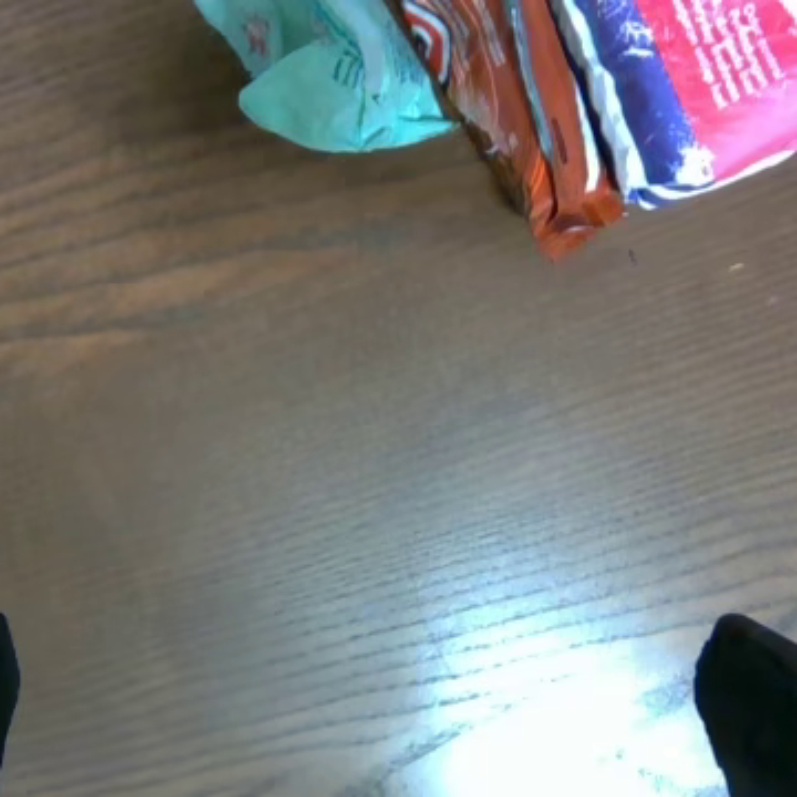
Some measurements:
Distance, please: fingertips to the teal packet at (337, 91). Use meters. Estimated at 0.180 m.
